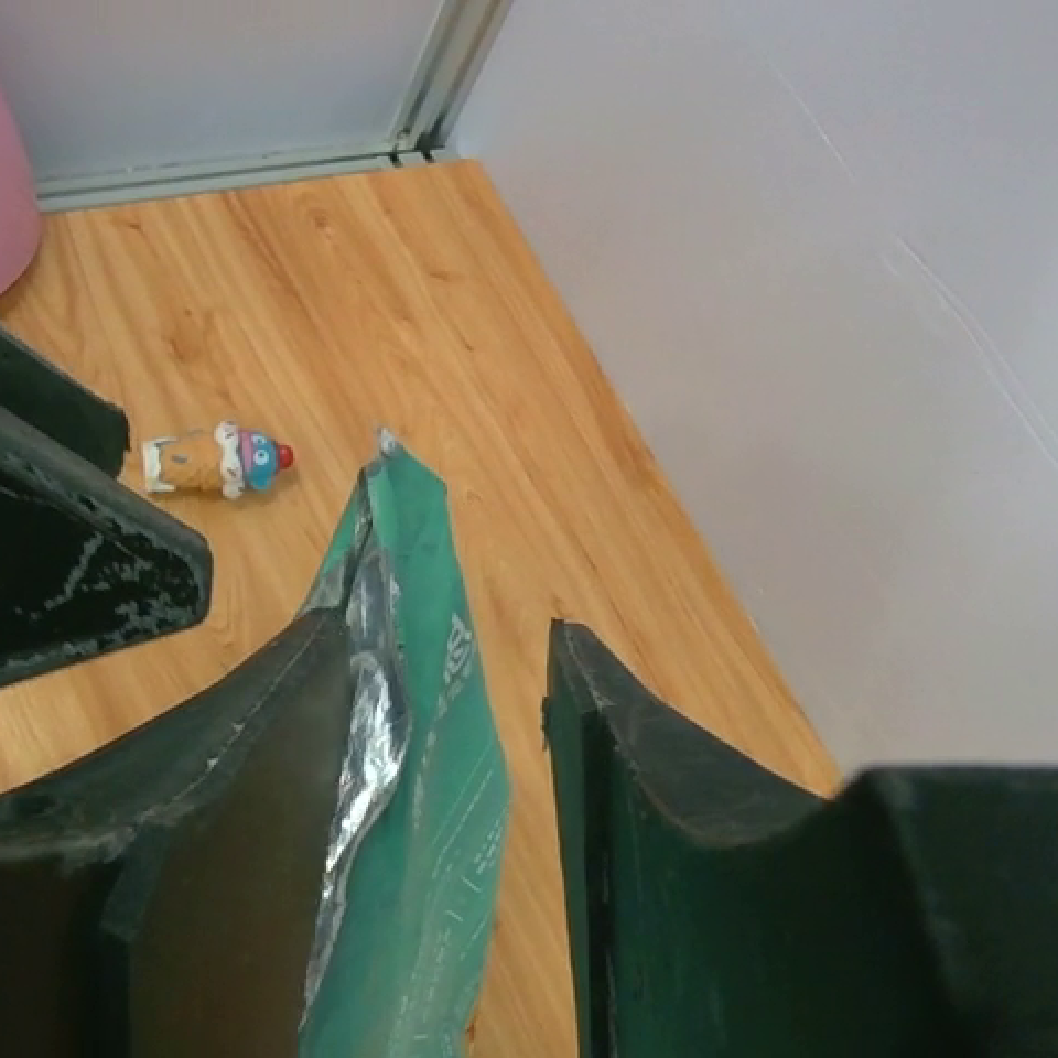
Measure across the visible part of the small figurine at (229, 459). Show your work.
Real size ≈ 7.7 cm
Edge pixels: (144, 459), (292, 459)
Size in the image = 292 - 144 = 148 px
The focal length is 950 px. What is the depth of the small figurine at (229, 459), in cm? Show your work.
Distance from the camera = focal length * real size / size in the image = 950 * 7.7 / 148 = 49.4 cm
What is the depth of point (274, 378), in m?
0.574
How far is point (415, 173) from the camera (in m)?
0.695
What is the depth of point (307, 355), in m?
0.591
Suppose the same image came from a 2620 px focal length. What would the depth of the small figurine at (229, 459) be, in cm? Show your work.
Distance from the camera = focal length * real size / size in the image = 2620 * 7.7 / 148 = 136.3 cm
